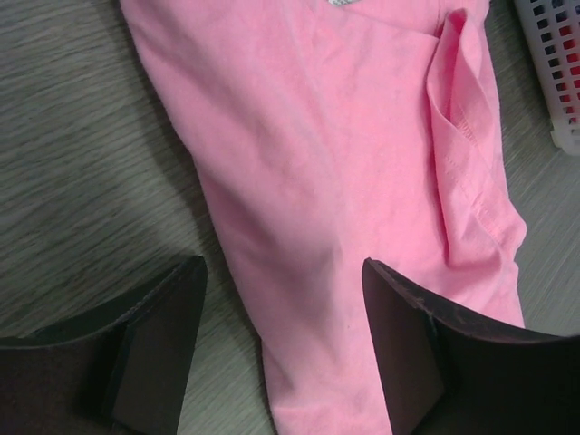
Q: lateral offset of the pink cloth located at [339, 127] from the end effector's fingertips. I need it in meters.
0.028 meters to the right.
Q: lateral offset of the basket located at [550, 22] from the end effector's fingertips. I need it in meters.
0.200 meters to the right.
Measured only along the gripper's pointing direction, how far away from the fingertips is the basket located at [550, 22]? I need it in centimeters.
About 19.9 centimeters.
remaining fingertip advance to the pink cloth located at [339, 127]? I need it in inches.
About 2.7 inches.
